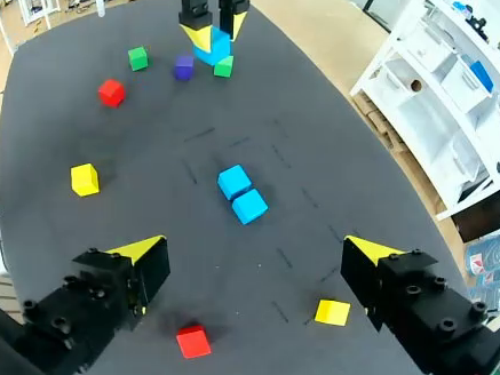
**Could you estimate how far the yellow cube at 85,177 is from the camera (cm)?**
approx. 24.3 centimetres

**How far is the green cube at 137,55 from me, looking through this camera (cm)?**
approx. 36.4 centimetres

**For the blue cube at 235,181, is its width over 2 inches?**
no

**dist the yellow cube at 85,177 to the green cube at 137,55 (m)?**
approx. 0.240 metres

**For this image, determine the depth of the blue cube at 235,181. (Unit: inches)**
approx. 11.8 inches

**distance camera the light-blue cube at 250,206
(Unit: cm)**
approx. 28.7 centimetres

